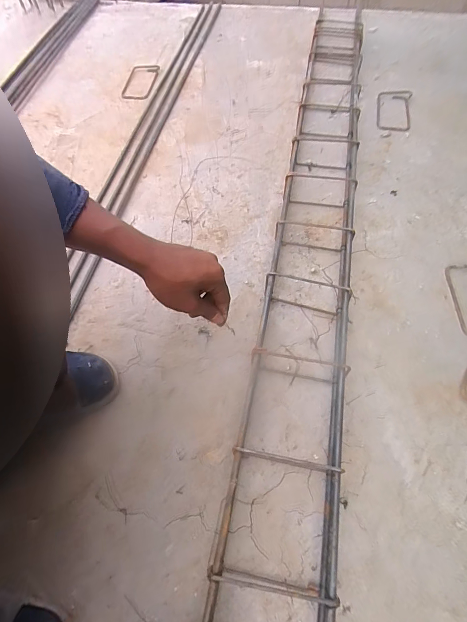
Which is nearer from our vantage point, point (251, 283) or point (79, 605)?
point (79, 605)

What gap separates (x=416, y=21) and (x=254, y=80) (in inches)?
26.23

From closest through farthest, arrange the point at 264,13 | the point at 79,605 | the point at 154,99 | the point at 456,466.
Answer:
the point at 79,605 < the point at 456,466 < the point at 154,99 < the point at 264,13

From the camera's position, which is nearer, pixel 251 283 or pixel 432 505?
pixel 432 505

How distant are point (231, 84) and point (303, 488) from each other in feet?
3.526

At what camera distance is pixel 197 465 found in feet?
1.634

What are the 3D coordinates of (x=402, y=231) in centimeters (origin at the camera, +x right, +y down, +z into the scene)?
(35.5, -16.6, 71.4)

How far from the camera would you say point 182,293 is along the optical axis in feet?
1.339

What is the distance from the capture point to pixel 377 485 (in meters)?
0.478

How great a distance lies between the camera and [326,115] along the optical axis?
36.42 inches

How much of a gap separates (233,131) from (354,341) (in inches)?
25.72

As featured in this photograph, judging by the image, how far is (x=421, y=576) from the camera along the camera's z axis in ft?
1.391

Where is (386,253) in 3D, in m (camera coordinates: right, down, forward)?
(0.309, -0.117, 0.686)

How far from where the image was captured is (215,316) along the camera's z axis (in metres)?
0.467

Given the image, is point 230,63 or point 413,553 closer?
point 413,553

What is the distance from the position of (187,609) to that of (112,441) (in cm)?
23.4

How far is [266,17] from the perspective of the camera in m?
1.241

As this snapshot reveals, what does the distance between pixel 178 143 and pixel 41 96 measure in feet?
1.609

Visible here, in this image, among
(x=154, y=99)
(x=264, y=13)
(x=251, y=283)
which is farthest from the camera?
(x=264, y=13)

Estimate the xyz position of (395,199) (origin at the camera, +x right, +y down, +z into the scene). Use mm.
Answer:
(364, -250, 762)

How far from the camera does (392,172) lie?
80.9cm

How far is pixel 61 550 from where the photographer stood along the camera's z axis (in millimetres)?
453

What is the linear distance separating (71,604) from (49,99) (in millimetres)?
1184
